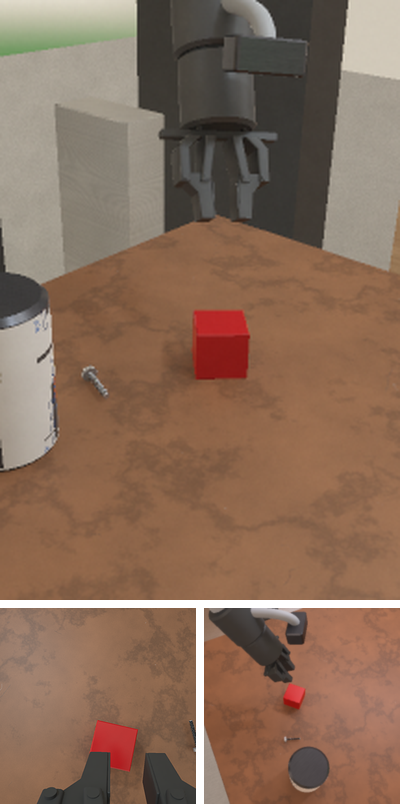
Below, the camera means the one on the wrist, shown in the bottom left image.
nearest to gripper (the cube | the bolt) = The cube.
